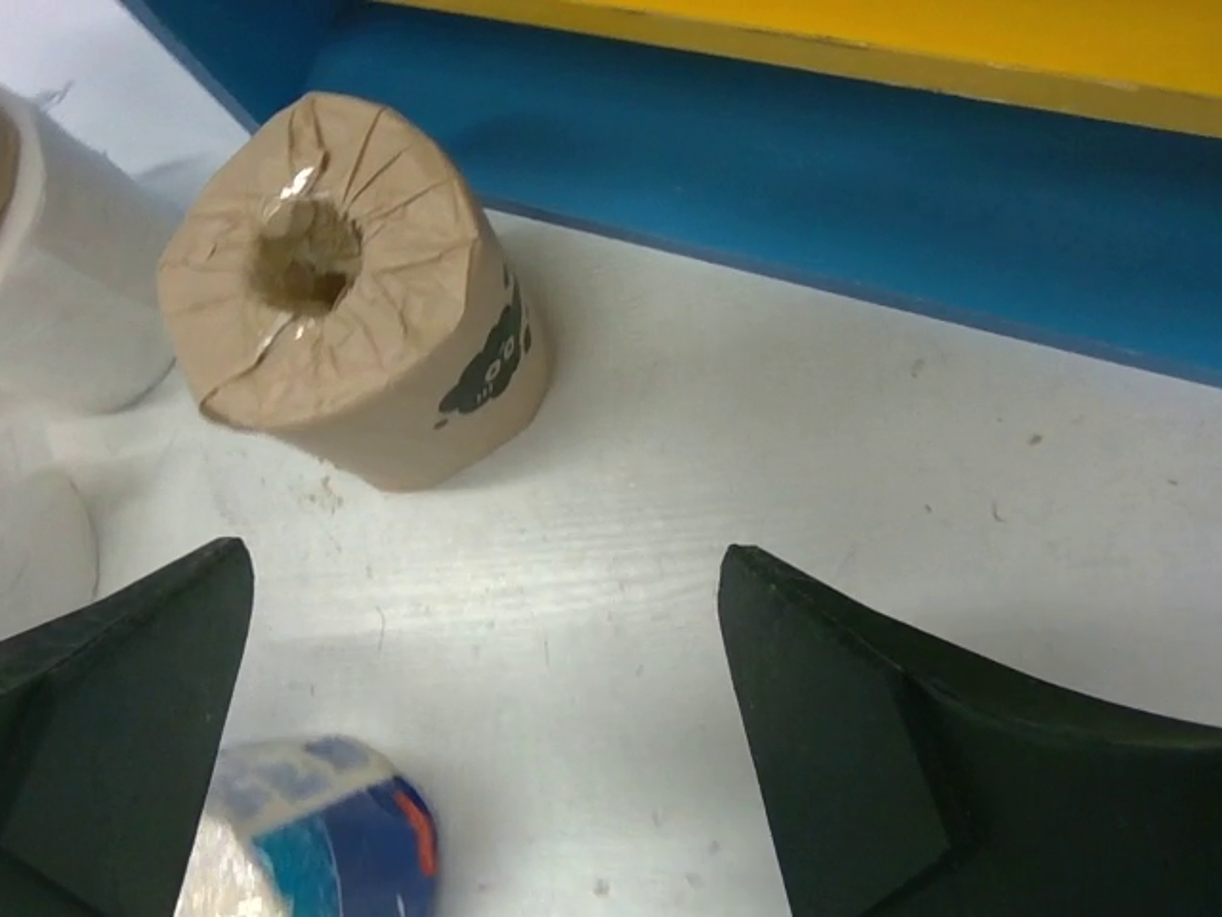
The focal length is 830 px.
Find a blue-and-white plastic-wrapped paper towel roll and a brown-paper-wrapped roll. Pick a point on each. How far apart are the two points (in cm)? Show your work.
Blue-and-white plastic-wrapped paper towel roll: pixel (317, 835), depth: about 24.6 cm
Brown-paper-wrapped roll: pixel (361, 342), depth: about 23.7 cm
Difference across the image: about 14.6 cm
Depth difference = 24.6 - 23.7 = 0.9 cm
Distance = sqrt(difference across the image^2 + depth difference^2) = sqrt(14.6^2 + 0.9^2) = 14.6 cm
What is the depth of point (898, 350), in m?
0.304
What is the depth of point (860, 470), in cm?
30.0
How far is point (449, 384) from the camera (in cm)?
25.7
